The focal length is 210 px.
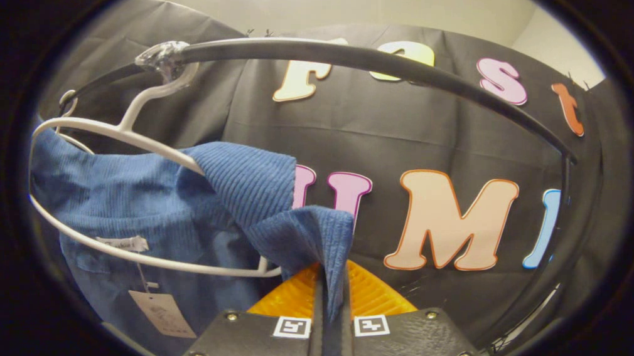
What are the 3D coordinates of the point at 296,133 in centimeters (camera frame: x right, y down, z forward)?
(-6.6, -15.9, 62.0)

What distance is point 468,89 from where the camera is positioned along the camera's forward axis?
3.87 inches

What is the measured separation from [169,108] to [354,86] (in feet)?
2.282

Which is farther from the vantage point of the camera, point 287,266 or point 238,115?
point 238,115

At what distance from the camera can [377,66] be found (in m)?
0.101

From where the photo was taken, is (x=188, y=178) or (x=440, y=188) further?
(x=440, y=188)

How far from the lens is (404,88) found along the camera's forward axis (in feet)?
1.693

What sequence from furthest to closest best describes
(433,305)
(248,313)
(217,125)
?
(217,125) → (433,305) → (248,313)

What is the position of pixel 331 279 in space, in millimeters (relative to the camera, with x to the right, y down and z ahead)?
(7, 60, 93)

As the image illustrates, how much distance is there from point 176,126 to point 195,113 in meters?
0.107

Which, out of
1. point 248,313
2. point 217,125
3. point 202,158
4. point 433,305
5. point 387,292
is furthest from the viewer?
point 217,125

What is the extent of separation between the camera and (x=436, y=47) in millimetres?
494

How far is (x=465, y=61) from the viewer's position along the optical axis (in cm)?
44.2

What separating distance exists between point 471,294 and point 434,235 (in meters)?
0.278

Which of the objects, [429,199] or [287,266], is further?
[429,199]

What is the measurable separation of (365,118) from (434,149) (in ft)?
0.723

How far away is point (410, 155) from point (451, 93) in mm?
399

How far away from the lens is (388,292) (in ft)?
0.281

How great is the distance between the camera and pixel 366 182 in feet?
1.625

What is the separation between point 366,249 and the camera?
1.576 feet

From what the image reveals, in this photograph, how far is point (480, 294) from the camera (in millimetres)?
337

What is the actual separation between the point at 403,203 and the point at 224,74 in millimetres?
953

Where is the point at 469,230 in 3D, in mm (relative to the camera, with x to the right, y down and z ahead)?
(385, 152, 383)
